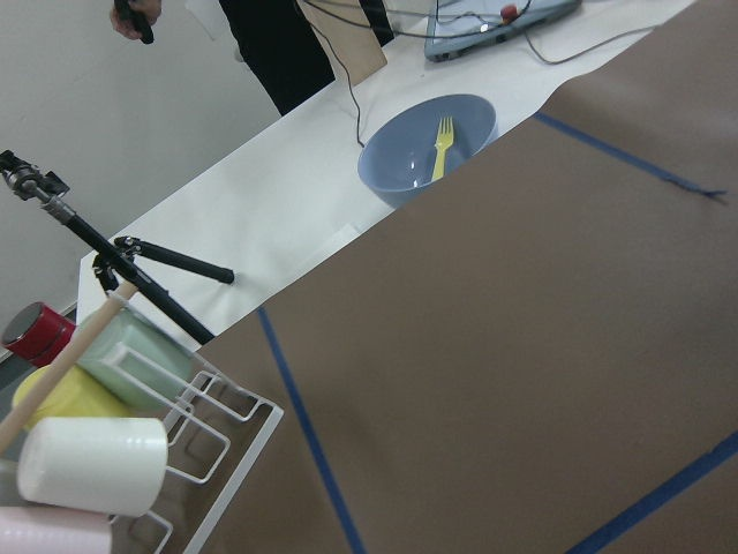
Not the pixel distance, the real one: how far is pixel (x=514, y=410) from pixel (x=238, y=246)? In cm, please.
64.7 centimetres
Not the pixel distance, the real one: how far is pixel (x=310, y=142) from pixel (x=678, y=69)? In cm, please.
66.8 centimetres
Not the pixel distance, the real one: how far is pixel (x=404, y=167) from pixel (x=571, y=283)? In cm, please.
37.4 centimetres
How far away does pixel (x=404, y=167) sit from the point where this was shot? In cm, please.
76.7 centimetres
